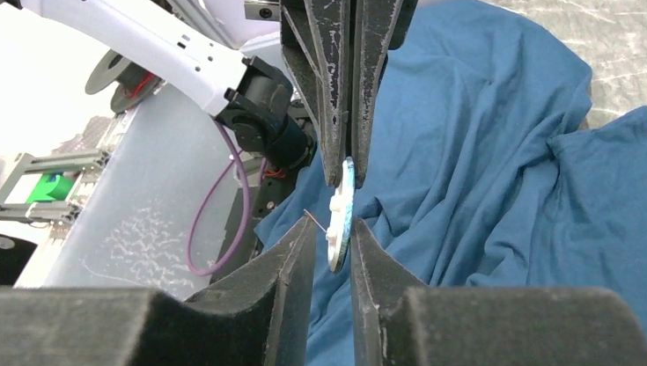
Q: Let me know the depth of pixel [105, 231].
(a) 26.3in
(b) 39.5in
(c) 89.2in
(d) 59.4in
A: (a) 26.3in
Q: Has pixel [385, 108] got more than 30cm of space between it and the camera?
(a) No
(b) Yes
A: (b) Yes
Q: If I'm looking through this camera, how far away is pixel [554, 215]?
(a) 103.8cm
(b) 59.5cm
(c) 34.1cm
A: (c) 34.1cm
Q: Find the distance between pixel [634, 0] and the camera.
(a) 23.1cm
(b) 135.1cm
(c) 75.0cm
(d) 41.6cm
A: (d) 41.6cm
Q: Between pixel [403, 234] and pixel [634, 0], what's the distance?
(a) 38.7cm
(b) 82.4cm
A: (a) 38.7cm
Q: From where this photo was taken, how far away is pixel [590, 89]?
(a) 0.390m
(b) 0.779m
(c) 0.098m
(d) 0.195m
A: (a) 0.390m
